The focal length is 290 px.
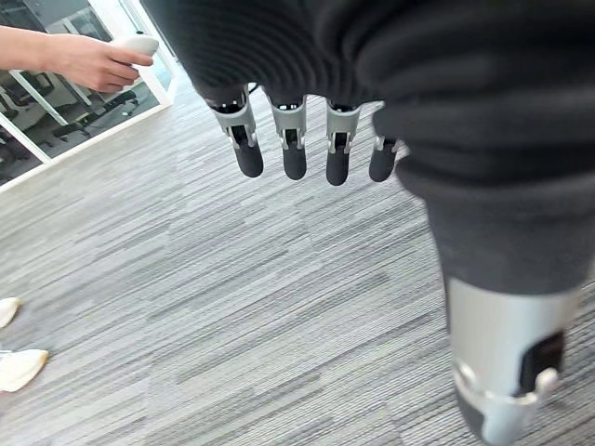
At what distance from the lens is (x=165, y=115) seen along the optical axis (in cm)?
153.9

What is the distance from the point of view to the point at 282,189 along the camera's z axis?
0.79 metres

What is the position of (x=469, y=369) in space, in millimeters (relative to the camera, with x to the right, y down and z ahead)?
(40, 31, 71)

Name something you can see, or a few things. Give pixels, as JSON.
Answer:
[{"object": "glass partition", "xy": [75, 103]}]

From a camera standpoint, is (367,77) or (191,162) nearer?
(367,77)

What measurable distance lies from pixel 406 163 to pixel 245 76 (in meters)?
0.05

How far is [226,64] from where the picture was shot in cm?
7.7

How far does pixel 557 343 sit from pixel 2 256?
4.792 ft

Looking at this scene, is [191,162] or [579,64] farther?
[191,162]

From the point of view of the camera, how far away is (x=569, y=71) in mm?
42

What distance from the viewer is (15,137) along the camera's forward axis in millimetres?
1434

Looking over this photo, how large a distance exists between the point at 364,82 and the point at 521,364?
0.233ft

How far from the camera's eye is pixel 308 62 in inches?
2.90

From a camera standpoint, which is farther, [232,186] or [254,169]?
[232,186]

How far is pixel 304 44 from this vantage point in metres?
0.07

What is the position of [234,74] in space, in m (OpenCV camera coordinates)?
(-0.019, -0.046, 0.080)

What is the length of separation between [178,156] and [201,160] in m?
0.14

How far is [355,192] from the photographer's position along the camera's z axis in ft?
2.25
